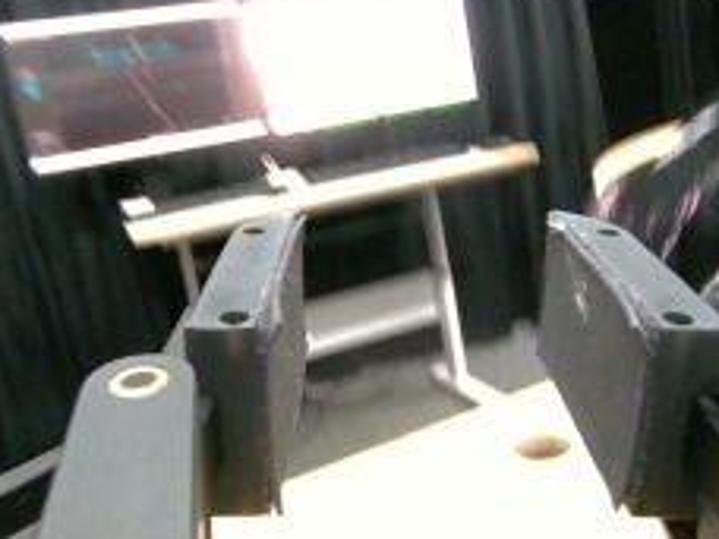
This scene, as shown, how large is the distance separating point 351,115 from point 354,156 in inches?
9.10

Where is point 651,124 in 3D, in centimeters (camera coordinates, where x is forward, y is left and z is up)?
(142.2, -61.2, 30.6)

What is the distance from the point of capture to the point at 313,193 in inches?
63.28

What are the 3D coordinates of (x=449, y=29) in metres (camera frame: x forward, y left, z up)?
(1.823, -0.243, 0.651)

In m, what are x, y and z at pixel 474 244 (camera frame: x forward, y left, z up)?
(2.307, -0.386, 0.088)

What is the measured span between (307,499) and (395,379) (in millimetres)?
1731

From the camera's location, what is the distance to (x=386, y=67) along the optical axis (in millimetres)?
1836

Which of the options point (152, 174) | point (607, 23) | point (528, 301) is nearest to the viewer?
point (607, 23)

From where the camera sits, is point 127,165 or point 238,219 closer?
point 238,219

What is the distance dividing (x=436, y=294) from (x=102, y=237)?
3.197 feet

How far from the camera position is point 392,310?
2013mm

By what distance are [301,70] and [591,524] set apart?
5.158 feet

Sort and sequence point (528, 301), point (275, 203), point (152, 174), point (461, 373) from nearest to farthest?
1. point (275, 203)
2. point (152, 174)
3. point (461, 373)
4. point (528, 301)

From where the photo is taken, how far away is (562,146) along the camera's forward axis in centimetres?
236.5

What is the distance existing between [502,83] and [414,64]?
52.9cm

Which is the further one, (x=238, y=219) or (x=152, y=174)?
(x=152, y=174)

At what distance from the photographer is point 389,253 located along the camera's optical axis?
214.3 centimetres

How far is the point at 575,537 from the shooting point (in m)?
0.434

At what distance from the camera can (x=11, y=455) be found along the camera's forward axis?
1923mm

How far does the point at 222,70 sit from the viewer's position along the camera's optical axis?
69.41 inches

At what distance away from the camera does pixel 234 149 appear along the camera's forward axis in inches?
77.37

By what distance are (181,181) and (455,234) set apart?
2.976ft

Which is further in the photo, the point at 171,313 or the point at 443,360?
the point at 443,360
